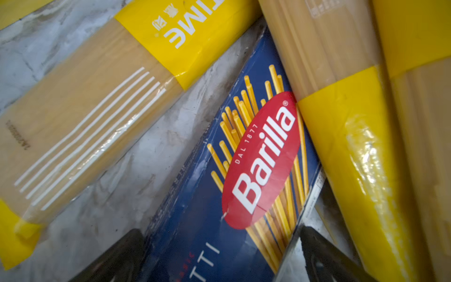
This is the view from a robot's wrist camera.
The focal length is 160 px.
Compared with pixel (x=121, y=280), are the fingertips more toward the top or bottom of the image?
top

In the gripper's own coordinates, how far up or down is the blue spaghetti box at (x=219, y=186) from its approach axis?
2.8 centimetres up

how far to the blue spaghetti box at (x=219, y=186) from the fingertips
3.1 centimetres

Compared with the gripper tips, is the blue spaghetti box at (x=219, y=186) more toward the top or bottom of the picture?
top

